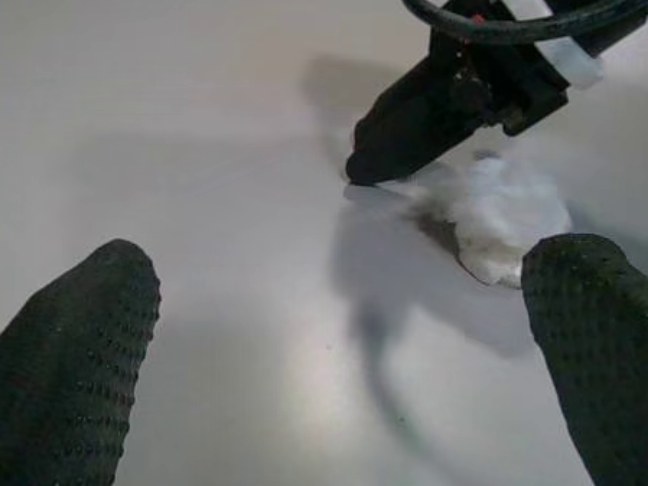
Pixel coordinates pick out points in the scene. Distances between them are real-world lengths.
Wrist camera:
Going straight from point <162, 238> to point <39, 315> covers 7.7 inches.
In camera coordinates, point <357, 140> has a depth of 11.0 inches.
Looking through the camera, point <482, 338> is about 9.0 inches away.
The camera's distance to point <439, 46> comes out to 9.4 inches.
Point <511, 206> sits 10.8 inches from the camera.
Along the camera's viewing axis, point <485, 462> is 7.7 inches out.
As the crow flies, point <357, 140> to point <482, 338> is 4.2 inches.
